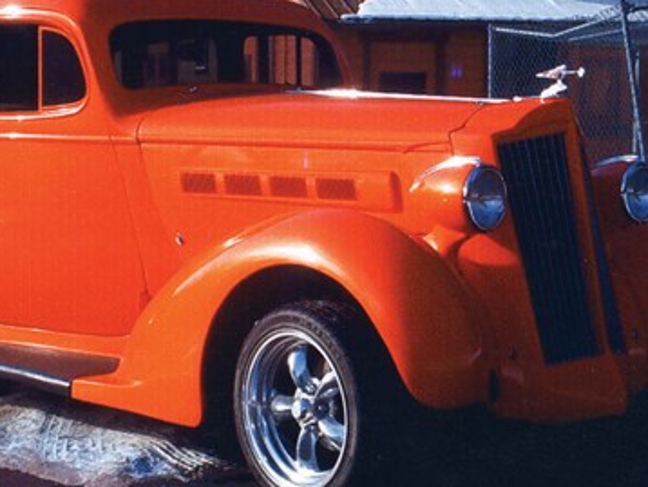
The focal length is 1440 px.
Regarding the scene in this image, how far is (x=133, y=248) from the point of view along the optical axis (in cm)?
578

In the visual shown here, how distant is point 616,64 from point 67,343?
14.9 metres

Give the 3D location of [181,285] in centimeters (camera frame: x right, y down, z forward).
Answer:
(-52, 15, 526)

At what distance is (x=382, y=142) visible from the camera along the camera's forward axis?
504cm

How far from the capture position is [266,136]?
213 inches

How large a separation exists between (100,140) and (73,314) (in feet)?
2.46

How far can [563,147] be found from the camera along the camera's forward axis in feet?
16.7

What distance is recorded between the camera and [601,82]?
19.6 meters

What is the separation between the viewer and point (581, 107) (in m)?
19.1

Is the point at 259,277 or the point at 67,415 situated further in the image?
the point at 67,415

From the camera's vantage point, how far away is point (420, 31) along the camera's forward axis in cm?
1982

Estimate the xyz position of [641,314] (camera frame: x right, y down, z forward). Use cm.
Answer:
(117, 26, 531)

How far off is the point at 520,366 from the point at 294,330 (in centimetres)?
76

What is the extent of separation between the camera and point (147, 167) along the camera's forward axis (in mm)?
5732

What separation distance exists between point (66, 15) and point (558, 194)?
232cm

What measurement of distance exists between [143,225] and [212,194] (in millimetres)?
380

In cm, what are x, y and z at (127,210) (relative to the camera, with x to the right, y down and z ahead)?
(-79, -13, 579)

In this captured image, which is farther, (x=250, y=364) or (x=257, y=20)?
(x=257, y=20)

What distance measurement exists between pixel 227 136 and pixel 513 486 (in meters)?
1.68

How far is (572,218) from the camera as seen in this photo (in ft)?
16.7
